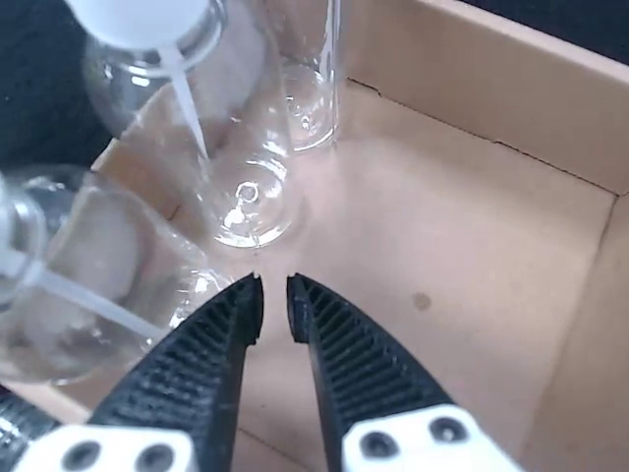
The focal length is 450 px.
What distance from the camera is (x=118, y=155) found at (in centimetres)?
15.4

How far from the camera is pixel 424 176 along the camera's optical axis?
7.22 inches

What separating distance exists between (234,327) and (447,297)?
93 millimetres

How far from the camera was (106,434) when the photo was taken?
0.255 feet

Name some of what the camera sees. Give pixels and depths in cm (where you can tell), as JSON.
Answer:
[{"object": "box floor", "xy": [452, 247], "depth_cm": 17.5}, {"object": "bottles", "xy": [241, 147]}]

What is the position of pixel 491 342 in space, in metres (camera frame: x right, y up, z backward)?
(0.067, -0.040, -0.164)

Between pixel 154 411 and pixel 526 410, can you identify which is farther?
pixel 526 410

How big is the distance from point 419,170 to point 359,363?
0.107m

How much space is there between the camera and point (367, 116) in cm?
19.2

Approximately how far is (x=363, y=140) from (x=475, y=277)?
72 millimetres

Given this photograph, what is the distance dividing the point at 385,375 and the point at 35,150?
0.568 ft

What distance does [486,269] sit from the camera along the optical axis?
0.172 metres

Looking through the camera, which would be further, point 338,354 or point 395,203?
point 395,203

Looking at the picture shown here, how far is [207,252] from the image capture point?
182 mm

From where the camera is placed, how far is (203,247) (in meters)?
0.182

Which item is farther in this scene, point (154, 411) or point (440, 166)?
point (440, 166)

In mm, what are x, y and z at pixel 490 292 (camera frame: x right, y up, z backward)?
(69, -23, -169)

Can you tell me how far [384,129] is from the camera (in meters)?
0.190
